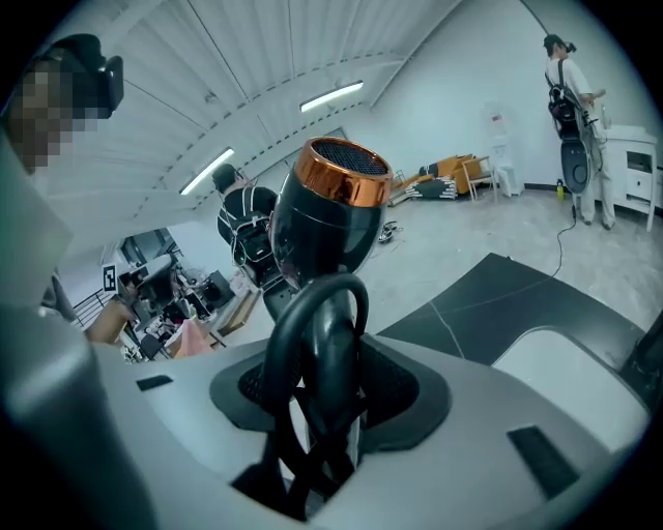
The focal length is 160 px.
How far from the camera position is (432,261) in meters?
1.49

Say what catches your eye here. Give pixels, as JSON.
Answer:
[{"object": "white cabinet", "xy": [633, 155]}, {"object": "pale basin", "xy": [565, 356]}, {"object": "hair dryer", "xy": [325, 224]}]

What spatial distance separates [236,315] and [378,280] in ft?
10.44

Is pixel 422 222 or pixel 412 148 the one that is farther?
pixel 412 148

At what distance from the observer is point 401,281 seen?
5.026ft

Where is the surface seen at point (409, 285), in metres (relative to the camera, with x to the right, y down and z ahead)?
(0.736, 0.253, 1.418)

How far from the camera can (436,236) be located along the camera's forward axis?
179.1 cm

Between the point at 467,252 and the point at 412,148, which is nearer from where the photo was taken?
the point at 467,252

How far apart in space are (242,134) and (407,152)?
3.60 metres

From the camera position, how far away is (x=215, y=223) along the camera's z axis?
12.071 ft

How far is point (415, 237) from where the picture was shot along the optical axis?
2.05 m

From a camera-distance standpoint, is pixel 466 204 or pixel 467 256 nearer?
pixel 467 256

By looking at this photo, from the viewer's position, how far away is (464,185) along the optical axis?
1.95 m

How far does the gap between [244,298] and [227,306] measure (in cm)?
58.9

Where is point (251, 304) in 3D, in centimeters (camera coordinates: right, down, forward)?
(-189.1, 105.3, 327.9)

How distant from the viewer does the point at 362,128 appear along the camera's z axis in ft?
10.82

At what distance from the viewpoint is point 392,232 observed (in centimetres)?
260.1

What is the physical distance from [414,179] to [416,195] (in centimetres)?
59.1
